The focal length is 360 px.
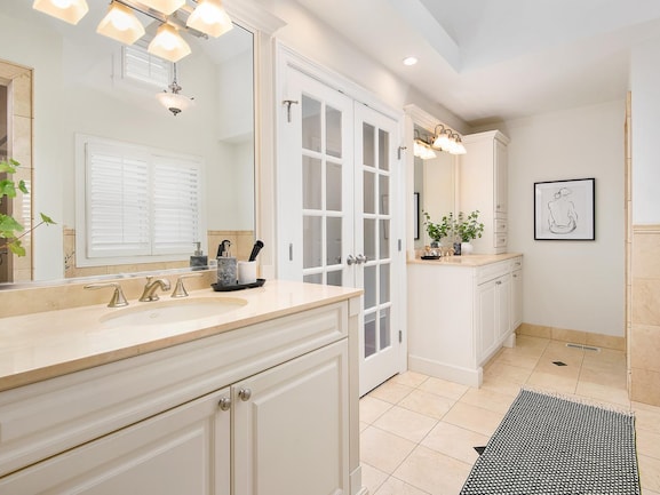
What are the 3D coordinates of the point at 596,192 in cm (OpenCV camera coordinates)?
(266, -55, 370)

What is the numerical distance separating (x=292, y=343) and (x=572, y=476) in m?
1.55

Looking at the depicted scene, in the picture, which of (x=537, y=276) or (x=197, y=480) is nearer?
(x=197, y=480)

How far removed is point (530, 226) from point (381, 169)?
2231mm

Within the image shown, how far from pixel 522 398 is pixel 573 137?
274cm

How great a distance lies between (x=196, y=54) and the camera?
158 cm

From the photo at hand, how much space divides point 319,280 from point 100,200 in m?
1.28

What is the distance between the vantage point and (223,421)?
0.99 meters

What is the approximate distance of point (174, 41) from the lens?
4.69 ft

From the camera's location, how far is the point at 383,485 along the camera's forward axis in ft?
5.50

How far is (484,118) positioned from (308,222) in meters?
2.92

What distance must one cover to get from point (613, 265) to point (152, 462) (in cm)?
426

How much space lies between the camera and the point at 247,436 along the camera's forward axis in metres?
1.05

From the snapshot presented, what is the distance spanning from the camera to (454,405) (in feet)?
8.05

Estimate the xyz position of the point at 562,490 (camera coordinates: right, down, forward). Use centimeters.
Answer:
(102, 107, 162)

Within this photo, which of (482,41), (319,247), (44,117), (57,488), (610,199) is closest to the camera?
(57,488)

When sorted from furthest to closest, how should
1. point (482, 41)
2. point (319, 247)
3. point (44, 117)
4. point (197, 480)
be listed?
point (482, 41), point (319, 247), point (44, 117), point (197, 480)

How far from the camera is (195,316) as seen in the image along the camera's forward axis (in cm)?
141

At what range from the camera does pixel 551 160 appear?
3.90 m

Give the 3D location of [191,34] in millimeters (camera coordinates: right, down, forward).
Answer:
(-605, -928, 1565)

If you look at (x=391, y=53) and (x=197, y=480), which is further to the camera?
(x=391, y=53)

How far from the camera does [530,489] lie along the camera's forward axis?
1.63 m
